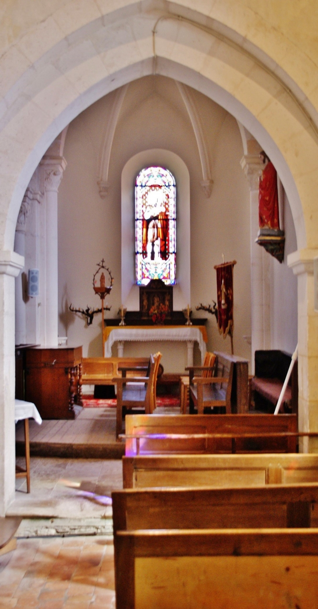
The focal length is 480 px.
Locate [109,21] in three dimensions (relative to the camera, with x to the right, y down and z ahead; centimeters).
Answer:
(-37, -212, 361)

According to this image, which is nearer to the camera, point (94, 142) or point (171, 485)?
point (171, 485)

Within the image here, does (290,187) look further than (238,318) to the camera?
No

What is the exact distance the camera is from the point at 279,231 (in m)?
6.17

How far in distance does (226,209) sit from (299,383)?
6.91m

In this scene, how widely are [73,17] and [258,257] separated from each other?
16.2ft

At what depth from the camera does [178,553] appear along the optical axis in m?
1.57

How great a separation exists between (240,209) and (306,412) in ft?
23.2

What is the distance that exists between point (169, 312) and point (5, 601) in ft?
24.4

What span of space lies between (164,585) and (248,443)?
77.6 inches

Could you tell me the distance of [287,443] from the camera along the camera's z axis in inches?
126

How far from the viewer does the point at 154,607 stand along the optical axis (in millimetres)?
1601

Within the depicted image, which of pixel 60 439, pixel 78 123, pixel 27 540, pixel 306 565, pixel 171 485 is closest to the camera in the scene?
pixel 306 565

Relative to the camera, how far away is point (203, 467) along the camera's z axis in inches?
98.1

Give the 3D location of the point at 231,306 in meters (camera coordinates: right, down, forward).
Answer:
(1.17, 0.02, 7.71)

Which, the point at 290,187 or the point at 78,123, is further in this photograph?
the point at 78,123

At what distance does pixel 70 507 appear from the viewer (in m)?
3.66

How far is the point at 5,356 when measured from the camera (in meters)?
3.68

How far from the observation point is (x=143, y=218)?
1054cm

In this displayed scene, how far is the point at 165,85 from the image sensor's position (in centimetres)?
983

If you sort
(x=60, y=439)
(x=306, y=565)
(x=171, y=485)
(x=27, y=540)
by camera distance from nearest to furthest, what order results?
(x=306, y=565), (x=171, y=485), (x=27, y=540), (x=60, y=439)

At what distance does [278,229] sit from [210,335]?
4106mm

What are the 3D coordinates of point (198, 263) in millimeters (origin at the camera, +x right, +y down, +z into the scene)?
(834, -871, 10195)
